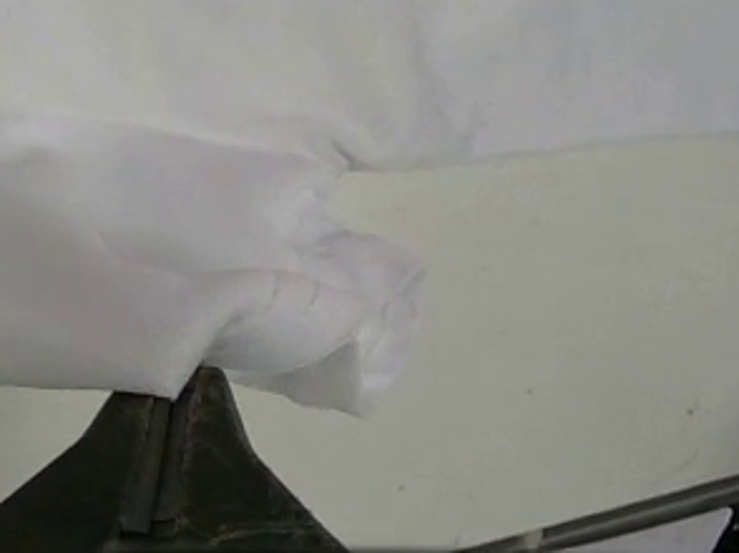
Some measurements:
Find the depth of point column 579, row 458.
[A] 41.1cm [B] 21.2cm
[A]

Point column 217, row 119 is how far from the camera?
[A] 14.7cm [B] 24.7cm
[B]

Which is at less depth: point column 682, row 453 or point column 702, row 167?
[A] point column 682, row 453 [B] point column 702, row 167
[B]

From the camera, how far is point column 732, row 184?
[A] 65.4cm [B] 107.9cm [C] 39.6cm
[C]

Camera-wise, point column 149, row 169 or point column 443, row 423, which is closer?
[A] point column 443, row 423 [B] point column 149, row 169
[B]

